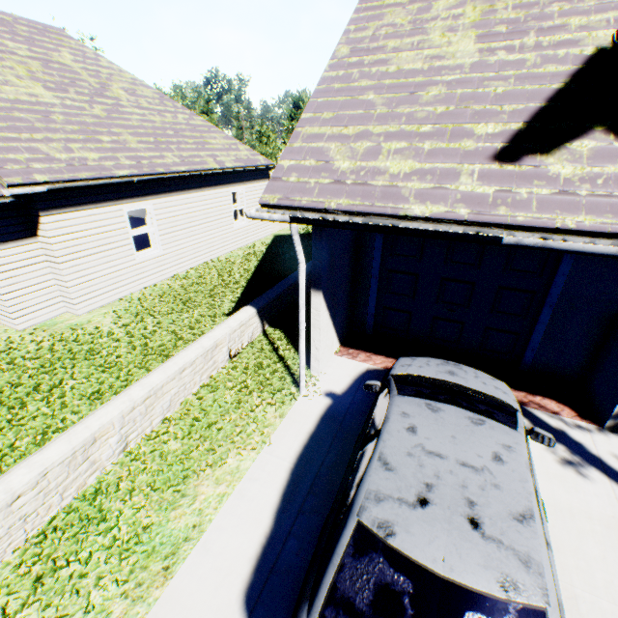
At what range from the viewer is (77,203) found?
7.96m

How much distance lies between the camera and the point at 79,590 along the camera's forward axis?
10.7 ft

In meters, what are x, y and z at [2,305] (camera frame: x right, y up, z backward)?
(-7.57, 0.08, -7.63)

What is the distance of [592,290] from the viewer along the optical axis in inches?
214

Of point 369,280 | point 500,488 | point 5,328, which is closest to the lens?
point 500,488

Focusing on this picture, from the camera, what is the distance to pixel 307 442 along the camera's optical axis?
4895mm

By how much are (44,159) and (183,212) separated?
4.16m

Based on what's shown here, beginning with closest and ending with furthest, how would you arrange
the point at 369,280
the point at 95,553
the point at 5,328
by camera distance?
the point at 95,553
the point at 369,280
the point at 5,328

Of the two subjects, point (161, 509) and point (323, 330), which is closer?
point (161, 509)

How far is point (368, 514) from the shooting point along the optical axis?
2473mm

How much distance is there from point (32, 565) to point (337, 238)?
5936mm

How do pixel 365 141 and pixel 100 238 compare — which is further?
pixel 100 238

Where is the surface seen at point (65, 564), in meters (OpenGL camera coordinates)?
(-2.74, -2.87, -3.47)

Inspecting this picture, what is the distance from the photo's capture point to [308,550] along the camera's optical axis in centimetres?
358

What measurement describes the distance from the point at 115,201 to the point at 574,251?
10.3 m

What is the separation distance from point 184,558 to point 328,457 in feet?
7.04

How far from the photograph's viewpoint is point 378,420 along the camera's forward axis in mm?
3578

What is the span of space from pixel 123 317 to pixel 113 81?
8.90 metres

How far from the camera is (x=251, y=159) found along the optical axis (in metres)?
14.0

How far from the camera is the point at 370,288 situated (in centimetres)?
723

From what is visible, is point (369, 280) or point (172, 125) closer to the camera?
point (369, 280)

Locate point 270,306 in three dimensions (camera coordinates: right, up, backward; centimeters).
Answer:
(-98, 6, -793)

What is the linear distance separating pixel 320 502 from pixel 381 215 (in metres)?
3.78
